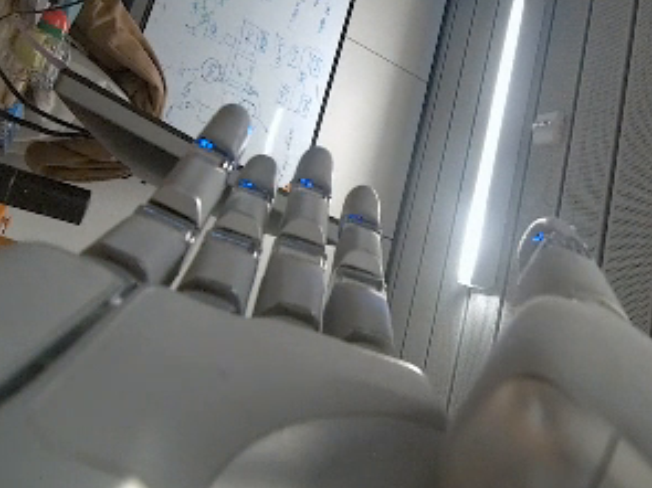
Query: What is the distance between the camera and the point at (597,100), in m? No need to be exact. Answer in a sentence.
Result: Looking through the camera, the point at (597,100) is about 1.6 metres away.
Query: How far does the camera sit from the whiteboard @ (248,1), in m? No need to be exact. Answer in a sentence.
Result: The camera is separated from the whiteboard @ (248,1) by 1.9 metres.
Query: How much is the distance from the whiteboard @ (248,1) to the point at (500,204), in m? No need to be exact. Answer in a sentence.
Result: The whiteboard @ (248,1) and the point at (500,204) are 1.3 metres apart.
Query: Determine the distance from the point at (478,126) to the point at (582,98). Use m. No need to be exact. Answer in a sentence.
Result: The estimated distance from the point at (582,98) to the point at (478,126) is 0.5 metres.
